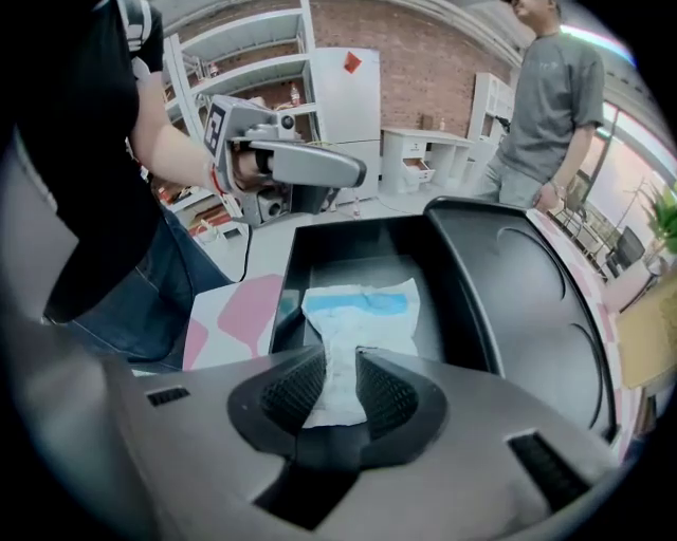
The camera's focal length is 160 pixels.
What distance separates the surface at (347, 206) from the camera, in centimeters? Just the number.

183.2

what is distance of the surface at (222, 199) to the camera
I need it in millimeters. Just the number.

1392

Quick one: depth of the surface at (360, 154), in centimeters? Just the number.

141.5

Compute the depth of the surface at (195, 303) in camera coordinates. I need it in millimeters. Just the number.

174

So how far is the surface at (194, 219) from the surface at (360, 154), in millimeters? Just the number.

2075

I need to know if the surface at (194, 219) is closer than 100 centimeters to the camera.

no

